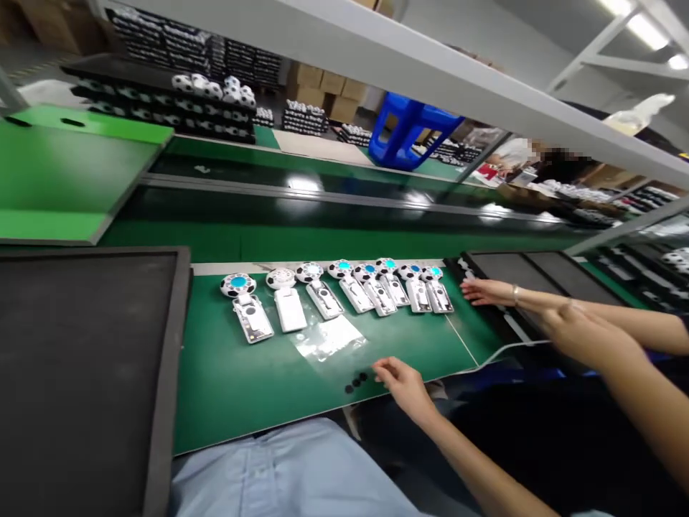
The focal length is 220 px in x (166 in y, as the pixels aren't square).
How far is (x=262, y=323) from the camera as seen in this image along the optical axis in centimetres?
40.8

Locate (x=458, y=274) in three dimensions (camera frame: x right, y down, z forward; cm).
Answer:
(36.0, 6.4, 72.1)

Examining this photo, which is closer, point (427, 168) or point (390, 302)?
point (390, 302)

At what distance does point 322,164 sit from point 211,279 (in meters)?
0.879

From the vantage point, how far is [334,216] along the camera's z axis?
132.0 centimetres

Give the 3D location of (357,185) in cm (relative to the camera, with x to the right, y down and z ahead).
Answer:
(7.2, -55.0, 125.6)

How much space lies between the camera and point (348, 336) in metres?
0.473

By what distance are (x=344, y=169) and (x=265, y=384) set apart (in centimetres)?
110.0

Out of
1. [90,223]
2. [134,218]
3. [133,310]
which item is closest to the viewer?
[133,310]

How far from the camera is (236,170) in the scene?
114.4cm

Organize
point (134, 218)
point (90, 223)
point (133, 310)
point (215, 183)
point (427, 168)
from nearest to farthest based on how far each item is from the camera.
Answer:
point (133, 310) < point (90, 223) < point (134, 218) < point (215, 183) < point (427, 168)

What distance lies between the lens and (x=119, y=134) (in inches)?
24.52

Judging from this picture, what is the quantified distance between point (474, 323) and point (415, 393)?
38.4 centimetres

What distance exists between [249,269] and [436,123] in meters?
1.209

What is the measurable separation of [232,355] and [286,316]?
0.120m

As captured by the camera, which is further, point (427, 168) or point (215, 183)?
point (427, 168)

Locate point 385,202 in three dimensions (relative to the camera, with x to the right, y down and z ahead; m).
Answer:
(0.224, -0.408, 1.227)

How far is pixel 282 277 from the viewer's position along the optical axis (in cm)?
47.0

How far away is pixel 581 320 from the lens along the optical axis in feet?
1.156

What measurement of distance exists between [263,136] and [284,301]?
105.0 cm

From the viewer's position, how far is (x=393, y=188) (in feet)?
4.080

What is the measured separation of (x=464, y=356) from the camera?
531mm
